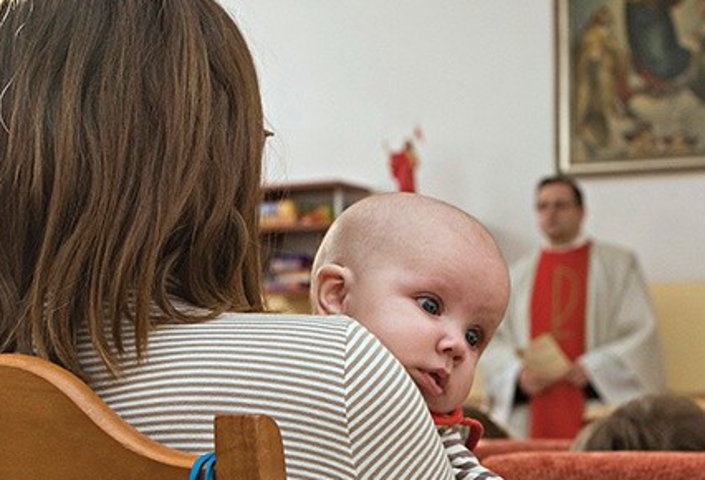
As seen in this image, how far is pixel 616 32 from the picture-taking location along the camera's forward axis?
835 cm

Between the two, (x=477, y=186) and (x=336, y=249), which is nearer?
(x=336, y=249)

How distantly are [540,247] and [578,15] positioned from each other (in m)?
1.29

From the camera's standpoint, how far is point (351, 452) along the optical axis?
1.30m

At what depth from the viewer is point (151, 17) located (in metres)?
1.48

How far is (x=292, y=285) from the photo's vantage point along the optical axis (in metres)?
8.47

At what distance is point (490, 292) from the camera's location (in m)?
1.67

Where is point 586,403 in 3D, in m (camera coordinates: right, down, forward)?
(1.12, 0.78, 7.68)

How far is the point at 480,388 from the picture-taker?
8.16 meters

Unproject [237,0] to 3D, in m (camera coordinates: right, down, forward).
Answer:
(-0.67, -1.39, 9.42)

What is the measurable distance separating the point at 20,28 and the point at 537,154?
7097 millimetres

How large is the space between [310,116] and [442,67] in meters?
0.84

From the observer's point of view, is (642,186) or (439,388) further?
(642,186)

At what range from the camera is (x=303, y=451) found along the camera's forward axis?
1.29 m

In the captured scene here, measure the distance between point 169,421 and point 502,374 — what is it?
6413 mm

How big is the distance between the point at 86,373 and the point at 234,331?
0.14 meters

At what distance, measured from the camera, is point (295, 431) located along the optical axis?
1291 mm

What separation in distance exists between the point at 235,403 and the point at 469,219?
0.51 m

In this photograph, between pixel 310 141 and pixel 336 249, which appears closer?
pixel 336 249

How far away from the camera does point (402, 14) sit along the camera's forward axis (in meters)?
8.92

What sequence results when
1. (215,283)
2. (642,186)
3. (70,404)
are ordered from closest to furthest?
1. (70,404)
2. (215,283)
3. (642,186)

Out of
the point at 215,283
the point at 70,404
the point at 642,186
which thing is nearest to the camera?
the point at 70,404

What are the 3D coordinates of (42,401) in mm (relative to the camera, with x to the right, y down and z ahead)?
(-234, 122, 1221)
